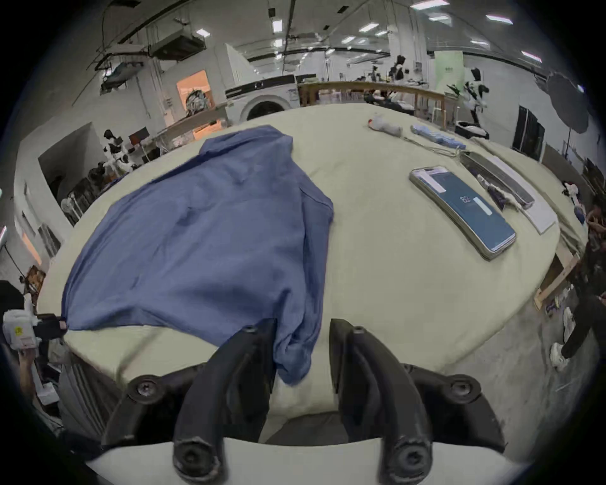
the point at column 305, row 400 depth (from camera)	0.075 m
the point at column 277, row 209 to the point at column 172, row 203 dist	0.233 m
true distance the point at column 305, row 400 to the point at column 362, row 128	0.526 m
